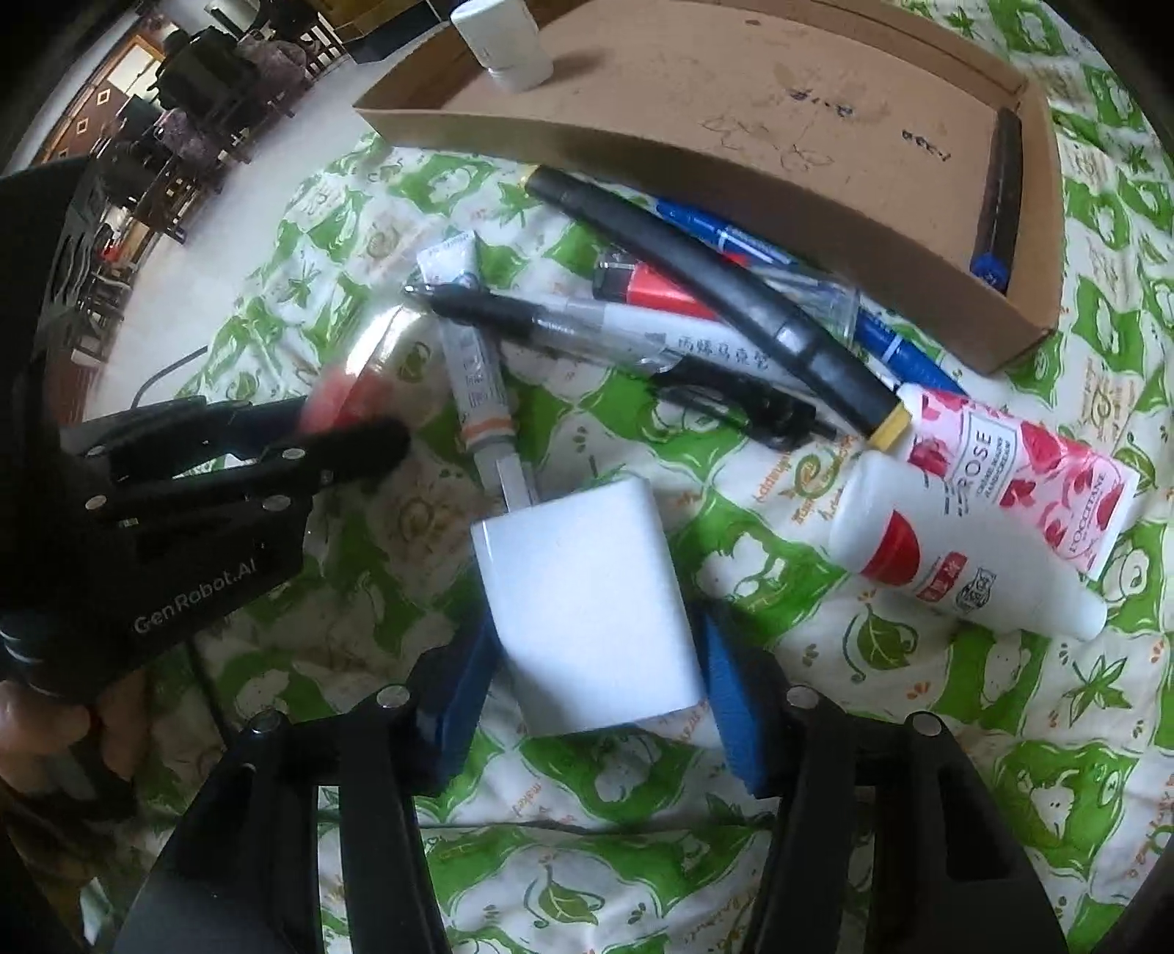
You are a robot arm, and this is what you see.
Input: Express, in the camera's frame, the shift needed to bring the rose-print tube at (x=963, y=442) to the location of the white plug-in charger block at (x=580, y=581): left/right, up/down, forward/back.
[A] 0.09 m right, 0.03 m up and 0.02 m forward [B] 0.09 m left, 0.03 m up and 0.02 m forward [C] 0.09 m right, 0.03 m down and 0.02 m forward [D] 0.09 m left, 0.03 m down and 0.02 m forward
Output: [D]
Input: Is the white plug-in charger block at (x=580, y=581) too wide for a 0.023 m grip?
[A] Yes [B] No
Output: [A]
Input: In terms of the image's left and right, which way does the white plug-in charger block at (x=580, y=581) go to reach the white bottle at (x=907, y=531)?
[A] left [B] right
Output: [B]
